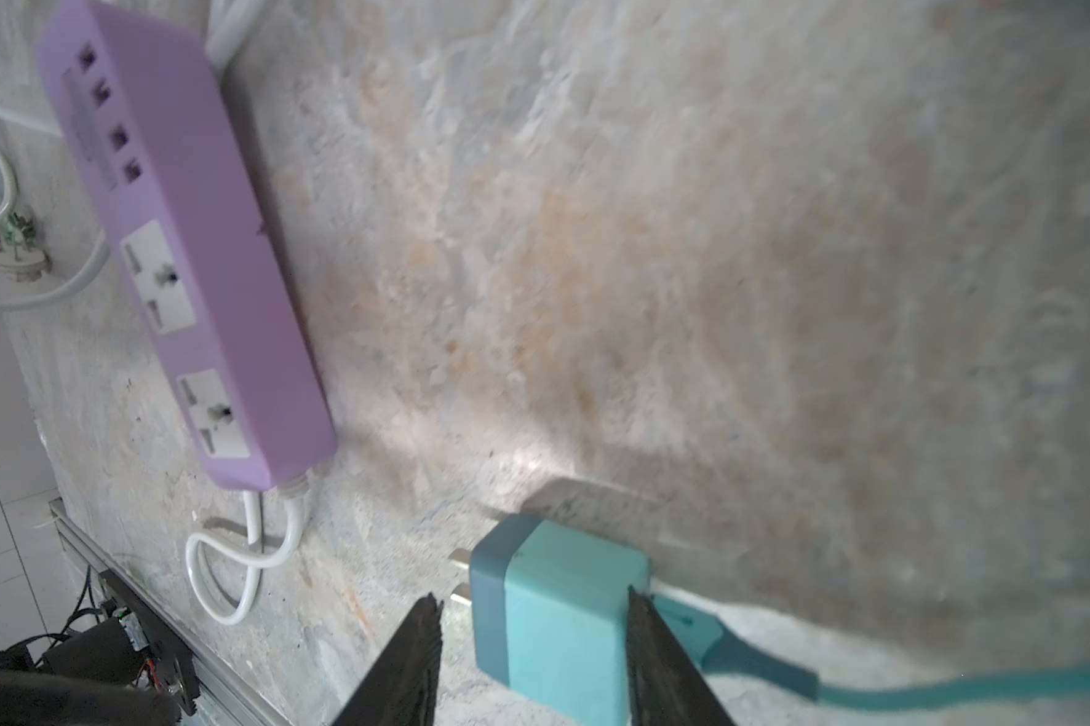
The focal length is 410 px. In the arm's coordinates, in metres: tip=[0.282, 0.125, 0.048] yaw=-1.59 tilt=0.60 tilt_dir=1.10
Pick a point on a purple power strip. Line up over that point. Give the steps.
Purple power strip: pixel (128, 78)
Going straight down, the gripper lands at: (556, 583)
Error right in the picture ≈ -0.140 m
Error up in the picture ≈ 0.130 m
Picture right, in the arm's axes = (cos(yaw), sin(yaw)) = (cos(-1.59), sin(-1.59)) = (-0.019, -1.000)
Picture up, in the arm's axes = (-sin(yaw), cos(yaw)) = (1.000, -0.019)
Move = error right * picture right + error up * picture up = -0.140 * (-0.019, -1.000) + 0.130 * (1.000, -0.019) = (0.133, 0.138) m
Target = tip + move = (0.282, 0.125) + (0.133, 0.138) = (0.415, 0.263) m
Distance to move = sqrt(0.133^2 + 0.138^2) = 0.192 m
Already lined up (within 0.02 m)? 0.192 >= 0.02, so no
